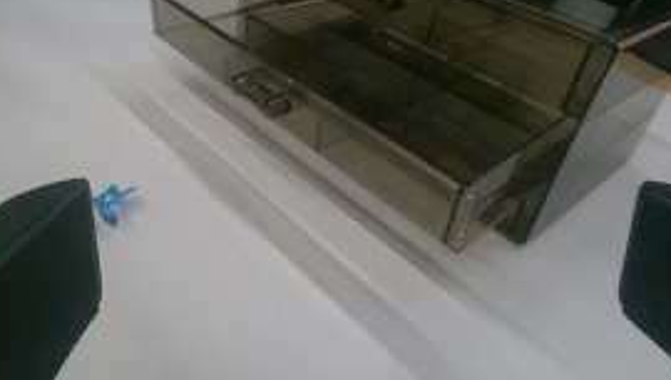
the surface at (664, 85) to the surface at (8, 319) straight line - 32.0 centimeters
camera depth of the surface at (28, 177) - 25.1 centimeters
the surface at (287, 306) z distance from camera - 21.6 centimeters
